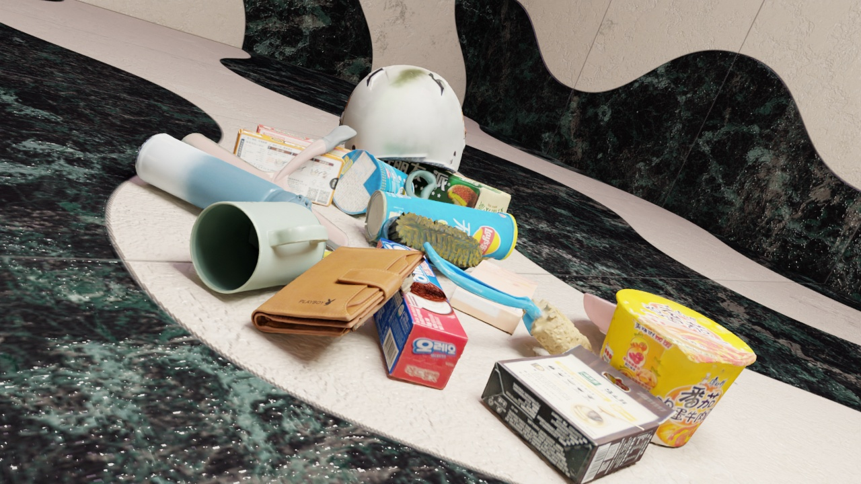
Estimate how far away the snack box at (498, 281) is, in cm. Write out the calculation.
Opposite edges: (454, 289), (521, 320)
True size parallel to the image plane ≈ 9.4 cm
Apparent size = sqrt((521 - 454)^2 + (320 - 289)^2) = 74 px
Focal length ≈ 620 px
Distance = focal length * true size / apparent size = 620 * 9.4 / 74 = 78.8 cm
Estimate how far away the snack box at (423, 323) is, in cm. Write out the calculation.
Opposite edges: (395, 293), (445, 387)
True size parallel to the image plane ≈ 10.6 cm
Apparent size = sqrt((445 - 395)^2 + (387 - 293)^2) = 106 px
Distance = focal length * true size / apparent size = 620 * 10.6 / 106 = 62.0 cm
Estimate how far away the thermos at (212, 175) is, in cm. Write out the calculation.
Opposite edges: (152, 136), (310, 208)
True size parallel to the image plane ≈ 20.1 cm
Apparent size = sqrt((310 - 152)^2 + (208 - 136)^2) = 174 px
Distance = focal length * true size / apparent size = 620 * 20.1 / 174 = 71.6 cm
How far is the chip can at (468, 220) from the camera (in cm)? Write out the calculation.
Opposite edges: (366, 214), (517, 236)
True size parallel to the image plane ≈ 21.5 cm
Apparent size = sqrt((517 - 366)^2 + (236 - 214)^2) = 153 px
Distance = focal length * true size / apparent size = 620 * 21.5 / 153 = 87.1 cm
